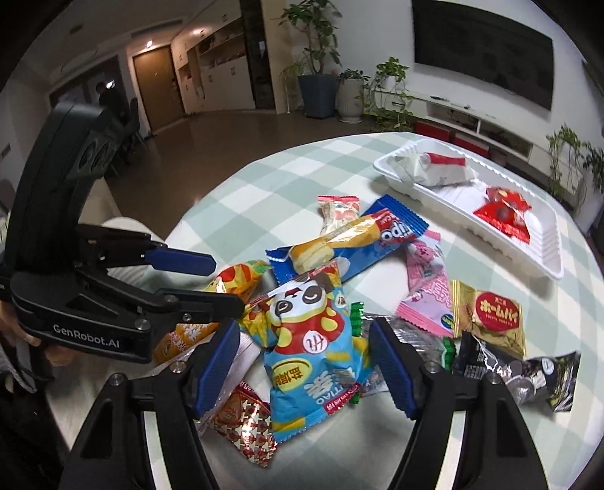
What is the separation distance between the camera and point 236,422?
0.337 ft

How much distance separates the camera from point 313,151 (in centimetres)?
36.2

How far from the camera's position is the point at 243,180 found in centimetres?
31.6

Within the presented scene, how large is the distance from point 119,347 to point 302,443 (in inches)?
4.77

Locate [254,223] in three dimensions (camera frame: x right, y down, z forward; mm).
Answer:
(-55, -39, 250)

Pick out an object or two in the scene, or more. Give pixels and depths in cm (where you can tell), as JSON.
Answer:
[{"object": "red packet", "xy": [504, 215]}, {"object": "gold biscuit packet", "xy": [495, 313], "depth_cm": 13.0}, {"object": "white tray", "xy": [544, 245]}, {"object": "blue panda packet", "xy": [313, 339], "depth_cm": 10.8}, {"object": "black packet", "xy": [529, 377]}, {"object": "pink packet", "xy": [427, 286], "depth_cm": 15.3}]

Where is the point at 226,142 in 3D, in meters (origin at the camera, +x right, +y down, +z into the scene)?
(-0.814, -1.226, 2.104)

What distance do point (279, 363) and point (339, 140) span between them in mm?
405

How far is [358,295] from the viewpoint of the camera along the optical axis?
0.183 meters

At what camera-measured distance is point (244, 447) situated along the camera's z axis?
94mm

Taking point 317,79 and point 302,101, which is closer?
point 317,79

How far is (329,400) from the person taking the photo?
0.100m

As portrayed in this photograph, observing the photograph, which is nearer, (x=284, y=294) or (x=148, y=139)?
(x=284, y=294)

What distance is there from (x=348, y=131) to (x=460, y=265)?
2112 millimetres

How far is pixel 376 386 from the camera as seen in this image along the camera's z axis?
0.429 ft

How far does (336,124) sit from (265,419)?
98.52 inches

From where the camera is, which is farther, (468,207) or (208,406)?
(468,207)

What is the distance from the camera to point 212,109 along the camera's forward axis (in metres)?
3.566
